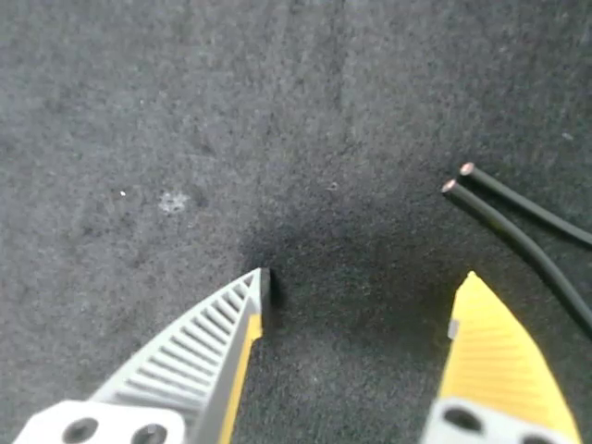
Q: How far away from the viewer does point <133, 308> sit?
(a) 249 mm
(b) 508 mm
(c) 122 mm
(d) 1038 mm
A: c
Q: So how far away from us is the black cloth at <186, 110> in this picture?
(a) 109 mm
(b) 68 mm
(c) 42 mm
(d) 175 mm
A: a
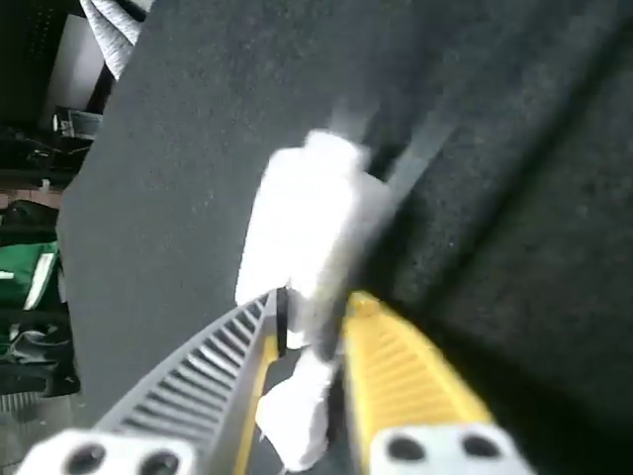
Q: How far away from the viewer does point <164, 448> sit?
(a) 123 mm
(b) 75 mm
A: b
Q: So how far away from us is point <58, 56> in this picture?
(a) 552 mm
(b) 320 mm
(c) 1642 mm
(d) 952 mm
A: c
